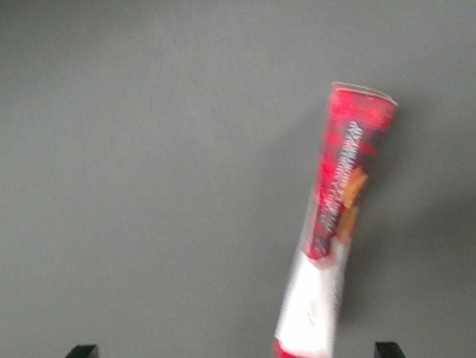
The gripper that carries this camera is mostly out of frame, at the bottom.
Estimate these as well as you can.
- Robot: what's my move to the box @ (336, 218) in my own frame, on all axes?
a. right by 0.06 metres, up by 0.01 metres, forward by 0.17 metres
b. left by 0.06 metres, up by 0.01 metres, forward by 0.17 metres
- a
